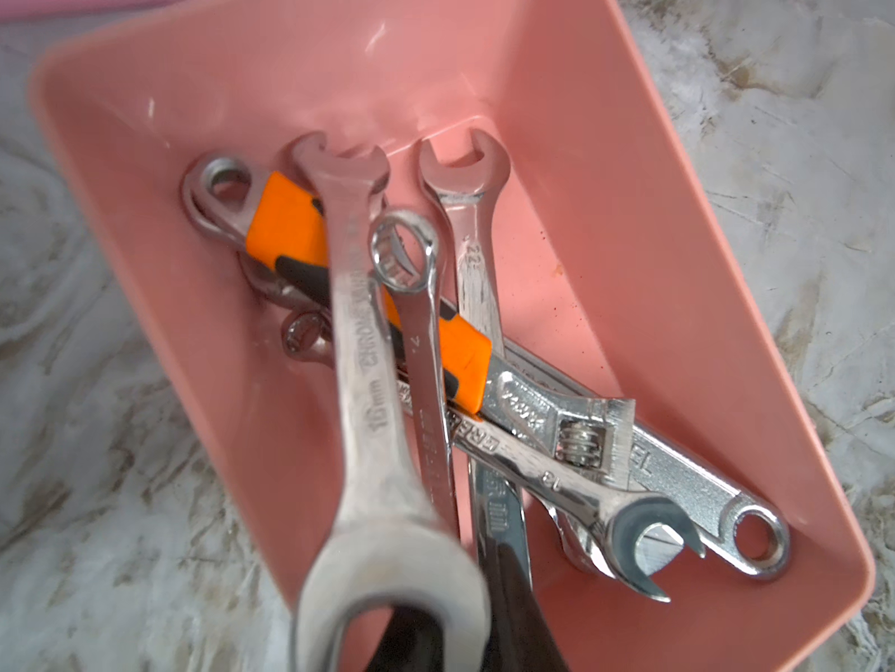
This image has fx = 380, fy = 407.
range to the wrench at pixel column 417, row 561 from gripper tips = 4cm.
